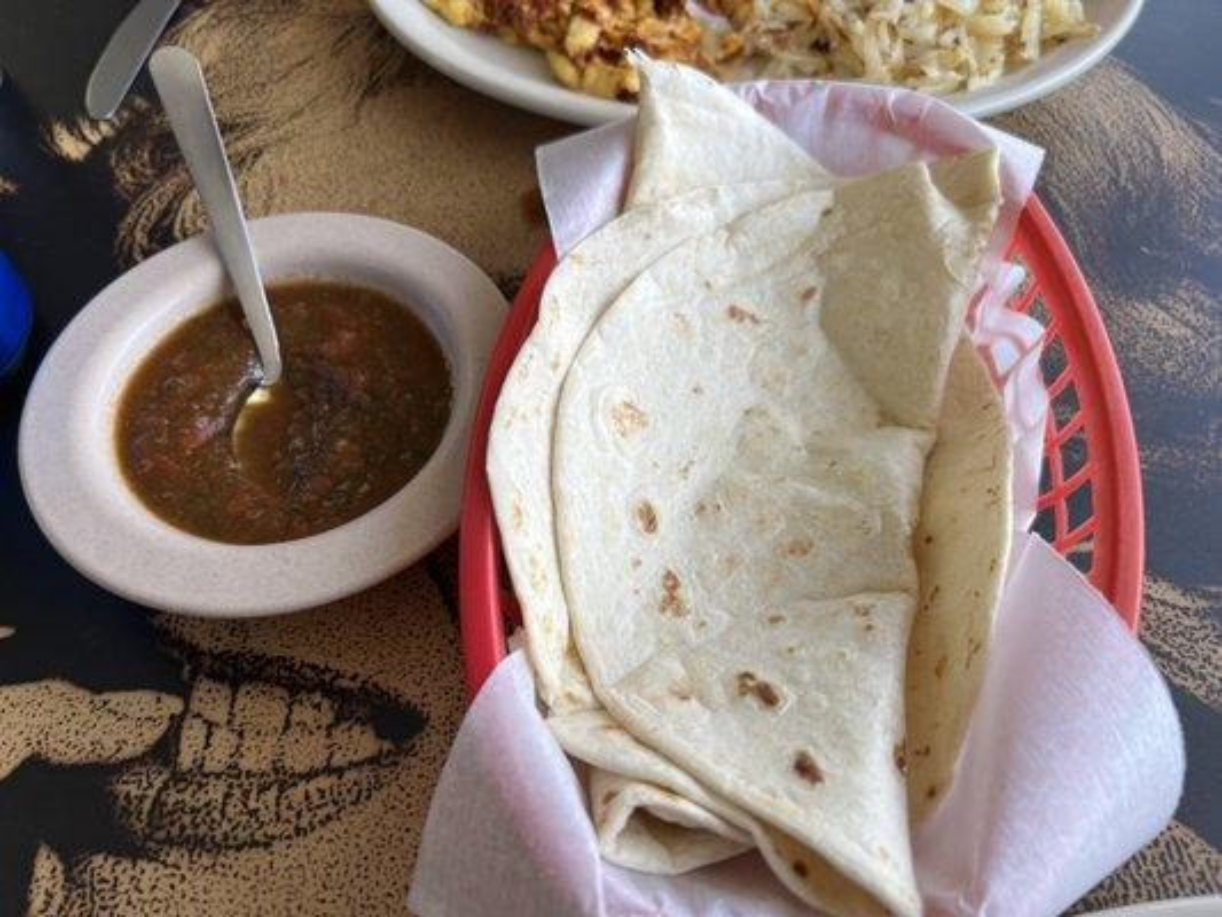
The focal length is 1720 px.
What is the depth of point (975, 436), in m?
0.391
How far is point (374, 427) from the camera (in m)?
0.409
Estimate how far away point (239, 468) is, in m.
0.401
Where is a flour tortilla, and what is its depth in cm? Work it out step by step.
Position in the image: (551, 356)
Opposite edges: (606, 851), (668, 67)
Apparent size = √((668 - 606)² + (851 - 67)²) = 786 px
Real size ≈ 18.4 cm
Distance = focal length · real size / apparent size = 1720 · 18.4 / 786 = 40.3 cm
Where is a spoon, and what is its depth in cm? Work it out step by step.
Position in the image: (223, 223)
Opposite edges: (177, 49), (255, 466)
Apparent size = √((255 - 177)² + (466 - 49)²) = 424 px
Real size ≈ 10.4 cm
Distance = focal length · real size / apparent size = 1720 · 10.4 / 424 = 42.2 cm
